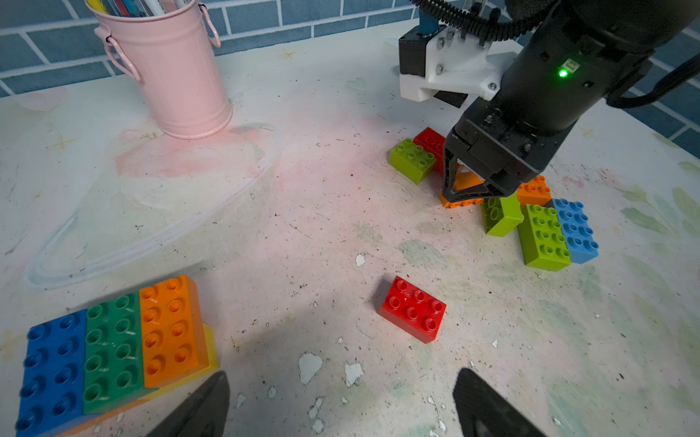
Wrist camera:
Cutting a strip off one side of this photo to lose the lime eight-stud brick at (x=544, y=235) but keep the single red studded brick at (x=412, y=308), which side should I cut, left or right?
right
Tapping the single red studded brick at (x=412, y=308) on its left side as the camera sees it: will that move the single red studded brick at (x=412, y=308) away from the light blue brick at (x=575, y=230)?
no
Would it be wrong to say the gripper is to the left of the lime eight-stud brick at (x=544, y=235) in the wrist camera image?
no
